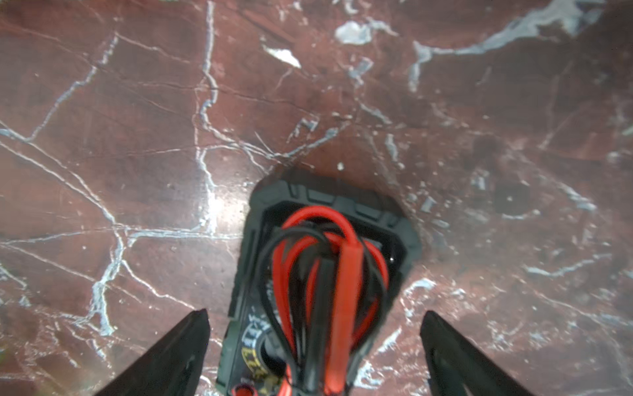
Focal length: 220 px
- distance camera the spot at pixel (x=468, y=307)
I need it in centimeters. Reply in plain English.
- From the lens, the spot at pixel (x=468, y=307) is about 12.2 centimeters away.
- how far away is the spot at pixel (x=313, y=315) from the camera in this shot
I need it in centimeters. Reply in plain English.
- The camera is separated from the spot at pixel (x=313, y=315) by 7.4 centimeters.
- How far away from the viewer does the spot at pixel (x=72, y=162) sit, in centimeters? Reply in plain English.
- The z-distance from the camera to the spot at pixel (x=72, y=162) is 10.7 centimeters.
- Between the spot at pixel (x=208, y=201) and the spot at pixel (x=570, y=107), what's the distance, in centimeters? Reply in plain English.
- The vector from the spot at pixel (x=208, y=201) to the spot at pixel (x=570, y=107) has a length of 15.9 centimeters.
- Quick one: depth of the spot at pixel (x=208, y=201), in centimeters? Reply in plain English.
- Looking through the camera, the spot at pixel (x=208, y=201) is about 11.0 centimeters away.
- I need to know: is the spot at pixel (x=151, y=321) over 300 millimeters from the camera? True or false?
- false
